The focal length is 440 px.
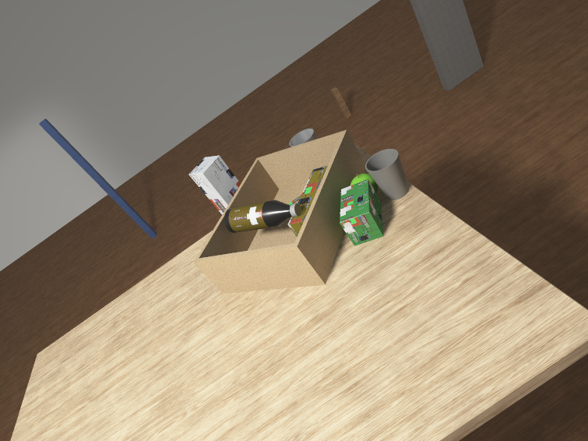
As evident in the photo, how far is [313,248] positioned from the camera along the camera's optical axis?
0.913 m

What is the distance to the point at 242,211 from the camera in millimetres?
1069

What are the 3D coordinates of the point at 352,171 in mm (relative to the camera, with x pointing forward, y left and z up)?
(1112, -146, 124)

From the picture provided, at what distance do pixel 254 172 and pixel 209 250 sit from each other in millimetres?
293

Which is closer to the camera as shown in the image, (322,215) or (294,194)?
(322,215)

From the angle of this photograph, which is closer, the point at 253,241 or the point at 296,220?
the point at 296,220

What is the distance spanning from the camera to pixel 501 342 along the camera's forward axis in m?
0.644

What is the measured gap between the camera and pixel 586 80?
2.336 meters

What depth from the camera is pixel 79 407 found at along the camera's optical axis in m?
1.070

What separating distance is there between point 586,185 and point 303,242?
1.544 metres

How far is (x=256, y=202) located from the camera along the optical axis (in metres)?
1.244

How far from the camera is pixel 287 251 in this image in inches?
34.93

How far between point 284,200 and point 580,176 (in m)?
1.402

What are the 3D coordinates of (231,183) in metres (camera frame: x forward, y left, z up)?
(1.247, 0.175, 0.104)

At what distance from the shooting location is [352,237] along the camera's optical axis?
954 millimetres

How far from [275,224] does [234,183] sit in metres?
0.278

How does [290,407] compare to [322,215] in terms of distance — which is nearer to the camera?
[290,407]
